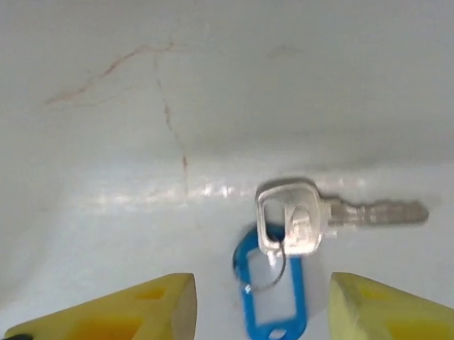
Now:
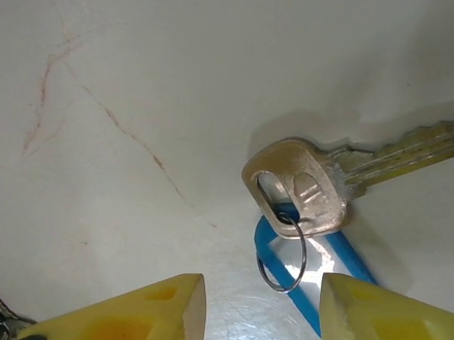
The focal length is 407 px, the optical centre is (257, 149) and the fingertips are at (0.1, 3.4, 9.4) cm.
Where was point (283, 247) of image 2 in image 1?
[255, 258]
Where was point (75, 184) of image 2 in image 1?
[80, 153]
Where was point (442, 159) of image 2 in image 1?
[392, 225]
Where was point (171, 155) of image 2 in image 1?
[201, 160]
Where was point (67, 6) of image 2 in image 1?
[190, 21]
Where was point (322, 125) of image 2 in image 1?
[326, 176]
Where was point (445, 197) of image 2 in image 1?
[378, 250]
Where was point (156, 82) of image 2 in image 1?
[226, 105]
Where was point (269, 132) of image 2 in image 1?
[288, 168]
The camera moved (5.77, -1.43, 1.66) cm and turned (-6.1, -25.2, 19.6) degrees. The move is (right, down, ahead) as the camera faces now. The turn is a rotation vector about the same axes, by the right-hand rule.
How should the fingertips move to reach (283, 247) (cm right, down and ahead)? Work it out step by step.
Match in image 1: (255, 258)
Lens distortion: small
Corrected for the turn = (255, 258) rotated by (6.1, 25.2, -19.6) degrees = (475, 184)
Shift in x = 475 - 283 = 192 px
Pixels from centre = 475 - 257 = 218 px
Depth = (focal length * move right - pixels from centre * move ahead) / shift = (407 * 5.77 - 218 * 1.66) / 192 = (2348.39 - 361.88) / 192 = 1986.51 / 192 = 10.3 cm
Right of the camera = (x - centre x) * depth / focal length = (283 - 257) * 10.3 / 407 = 0.7 cm
Down from the camera = (y - centre y) * depth / focal length = (247 - 149) * 10.3 / 407 = 2.5 cm
From the fingertips = (right, down, depth) - fingertips = (0.7, 2.5, 10.3) - (0.1, 3.4, 9.4) = (0.6, -0.9, 0.9) cm
Between the fingers? maybe
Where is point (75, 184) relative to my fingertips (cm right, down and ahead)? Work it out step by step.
Match in image 1: (80, 153)
Lens distortion: small
Corrected for the turn = (80, 153) rotated by (6.1, 25.2, -19.6) degrees = (269, 136)
Shift in x = 269 - 75 = 194 px
Pixels from centre = 269 - 257 = 12 px
Depth = (focal length * move right - pixels from centre * move ahead) / shift = (407 * 5.77 - 12 * 1.66) / 194 = (2348.39 - 19.92) / 194 = 2328.47 / 194 = 12.0 cm
Right of the camera = (x - centre x) * depth / focal length = (75 - 257) * 12.0 / 407 = -5.4 cm
Down from the camera = (y - centre y) * depth / focal length = (184 - 149) * 12.0 / 407 = 1.0 cm
From the fingertips = (right, down, depth) - fingertips = (-5.4, 1.0, 12.0) - (0.1, 3.4, 9.4) = (-5.5, -2.4, 2.6) cm
Between the fingers? no
